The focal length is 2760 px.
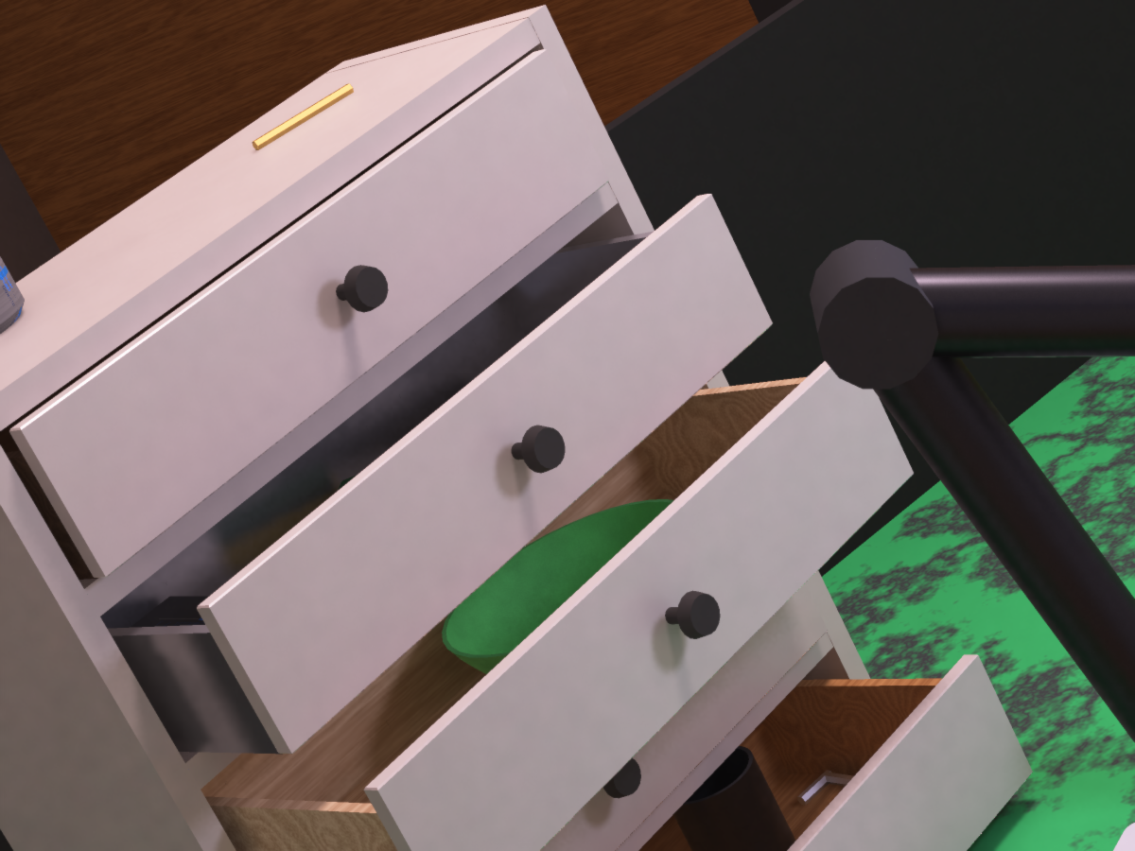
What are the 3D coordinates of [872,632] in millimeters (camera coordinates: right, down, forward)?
(241, 163, 2183)

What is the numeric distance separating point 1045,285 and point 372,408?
708mm

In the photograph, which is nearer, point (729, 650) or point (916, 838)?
point (729, 650)

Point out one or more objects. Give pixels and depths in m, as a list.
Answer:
- mug (735, 810): 1.812 m

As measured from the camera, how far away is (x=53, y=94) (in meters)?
4.787

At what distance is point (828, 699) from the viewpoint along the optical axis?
6.275 feet

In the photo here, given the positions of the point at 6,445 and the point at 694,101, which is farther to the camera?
the point at 694,101

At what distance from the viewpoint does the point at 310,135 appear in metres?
1.735

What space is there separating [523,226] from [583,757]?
0.363 m

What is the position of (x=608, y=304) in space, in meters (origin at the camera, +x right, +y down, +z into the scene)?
(0.025, -0.073, 1.663)

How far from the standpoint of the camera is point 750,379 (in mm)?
2275

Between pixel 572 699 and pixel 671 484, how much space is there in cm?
37.5

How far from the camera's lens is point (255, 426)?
157.8 cm

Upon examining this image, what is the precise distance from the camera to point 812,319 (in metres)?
2.309

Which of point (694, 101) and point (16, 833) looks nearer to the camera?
point (16, 833)

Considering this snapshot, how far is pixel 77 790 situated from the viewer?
5.264 ft

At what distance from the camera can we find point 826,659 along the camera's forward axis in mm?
1921

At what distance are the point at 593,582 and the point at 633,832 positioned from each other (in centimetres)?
26.8
